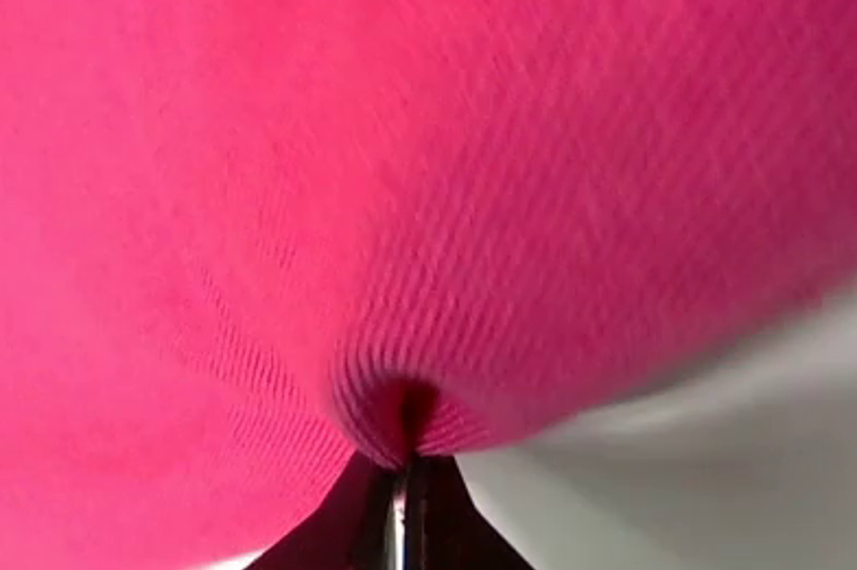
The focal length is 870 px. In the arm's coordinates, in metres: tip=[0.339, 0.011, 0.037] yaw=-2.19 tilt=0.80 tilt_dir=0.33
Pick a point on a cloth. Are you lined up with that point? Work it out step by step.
Cloth: at (197, 158)
Spot straight below the gripper: (458, 422)
Error right in the image ≈ -0.060 m
Error up in the image ≈ 0.041 m
Image right, in the arm's axes = (cos(yaw), sin(yaw)) = (cos(-2.19), sin(-2.19)) = (-0.580, -0.814)
Image up, in the arm's axes = (-sin(yaw), cos(yaw)) = (0.814, -0.580)
Move = error right · image right + error up · image up = -0.060 · (-0.580, -0.814) + 0.041 · (0.814, -0.580) = (0.068, 0.025) m
Goal = tip + move = (0.339, 0.011) + (0.068, 0.025) = (0.407, 0.036) m
Length of the move = √(0.068² + 0.025²) = 0.072 m
Lined up (within 0.02 m)? 0.072 ≥ 0.02, so no
